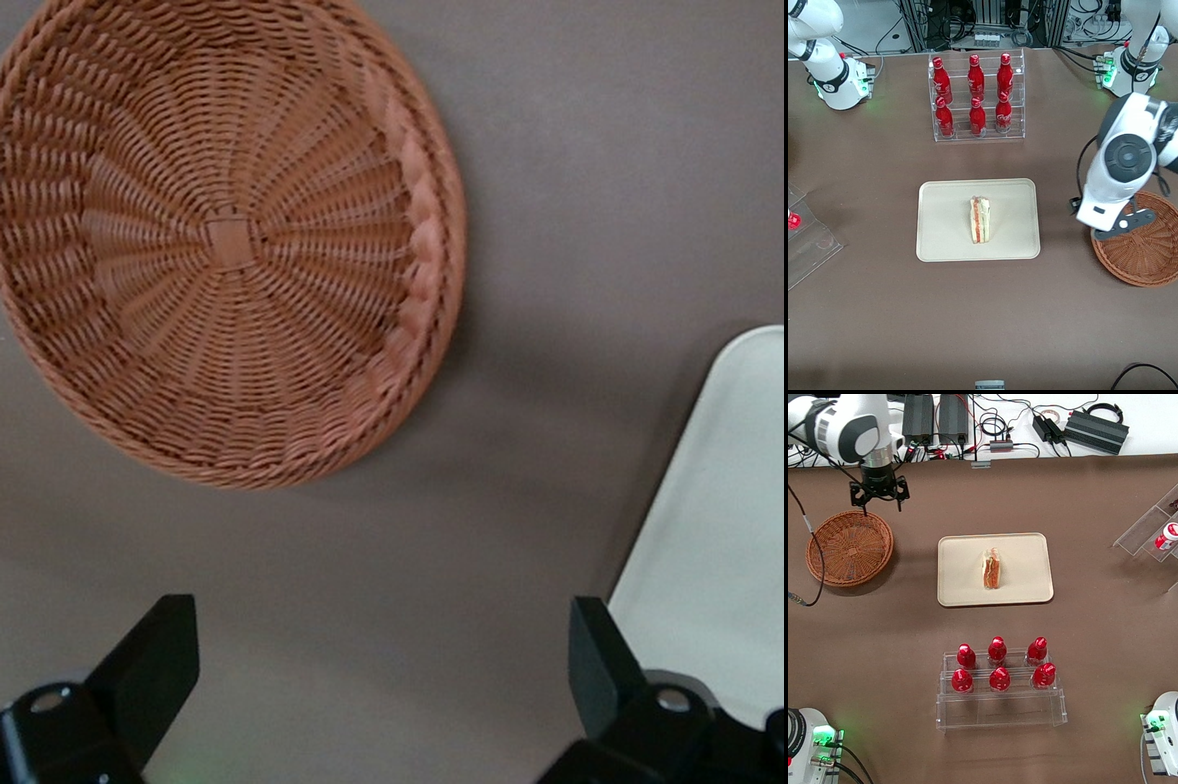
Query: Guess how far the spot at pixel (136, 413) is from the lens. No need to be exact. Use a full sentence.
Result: The z-distance from the camera to the spot at pixel (136, 413) is 42 centimeters.
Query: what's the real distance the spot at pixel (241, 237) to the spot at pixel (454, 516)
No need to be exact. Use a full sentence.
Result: The segment joining the spot at pixel (241, 237) and the spot at pixel (454, 516) has a length of 23 centimeters.
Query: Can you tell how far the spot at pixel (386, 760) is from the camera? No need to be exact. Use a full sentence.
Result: The camera is separated from the spot at pixel (386, 760) by 50 centimeters.
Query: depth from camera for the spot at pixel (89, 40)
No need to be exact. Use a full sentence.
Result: The distance between the lens and the spot at pixel (89, 40) is 36 centimeters.
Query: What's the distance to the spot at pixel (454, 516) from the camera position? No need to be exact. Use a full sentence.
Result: The range from the camera to the spot at pixel (454, 516) is 43 centimeters.
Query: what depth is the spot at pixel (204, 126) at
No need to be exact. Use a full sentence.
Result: From where the picture was taken, the spot at pixel (204, 126) is about 39 centimeters away.
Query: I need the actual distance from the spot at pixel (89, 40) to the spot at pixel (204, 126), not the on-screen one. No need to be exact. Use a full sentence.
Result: The spot at pixel (89, 40) and the spot at pixel (204, 126) are 7 centimeters apart.
